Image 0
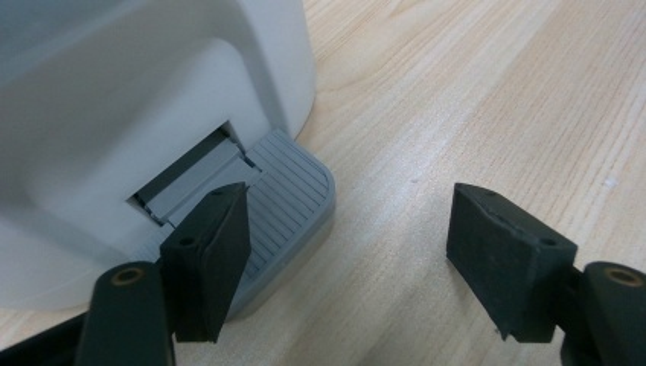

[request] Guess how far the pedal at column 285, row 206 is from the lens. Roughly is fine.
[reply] 118 millimetres
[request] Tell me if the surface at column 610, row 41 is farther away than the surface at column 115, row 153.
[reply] yes
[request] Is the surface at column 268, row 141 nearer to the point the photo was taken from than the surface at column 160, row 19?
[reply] no
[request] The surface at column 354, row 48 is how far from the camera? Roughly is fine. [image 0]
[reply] 180 millimetres
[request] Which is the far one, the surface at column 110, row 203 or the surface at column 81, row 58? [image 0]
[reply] the surface at column 110, row 203
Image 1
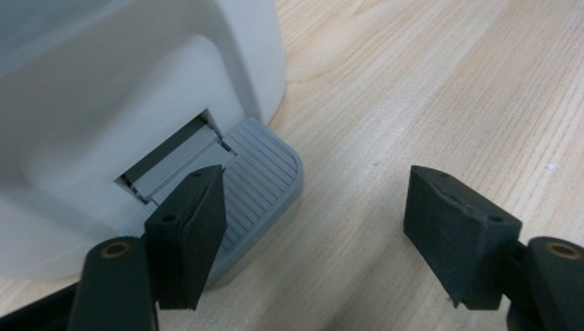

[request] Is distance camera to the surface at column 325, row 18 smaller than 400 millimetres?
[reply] yes
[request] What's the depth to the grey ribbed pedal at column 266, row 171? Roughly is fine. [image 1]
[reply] 122 millimetres
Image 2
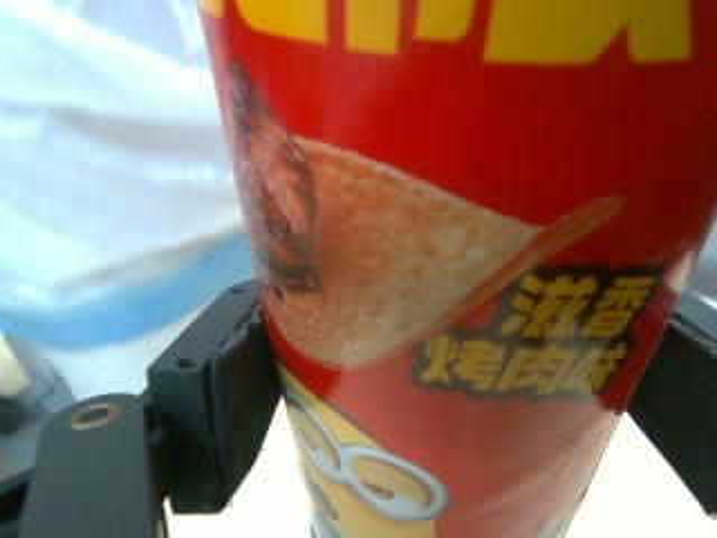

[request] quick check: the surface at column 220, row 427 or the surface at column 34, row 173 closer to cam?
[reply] the surface at column 220, row 427
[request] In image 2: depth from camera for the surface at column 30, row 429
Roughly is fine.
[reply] 288 millimetres
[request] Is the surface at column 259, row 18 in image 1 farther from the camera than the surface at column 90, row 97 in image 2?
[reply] no
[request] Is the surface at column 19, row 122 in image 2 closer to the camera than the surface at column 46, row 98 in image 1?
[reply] no
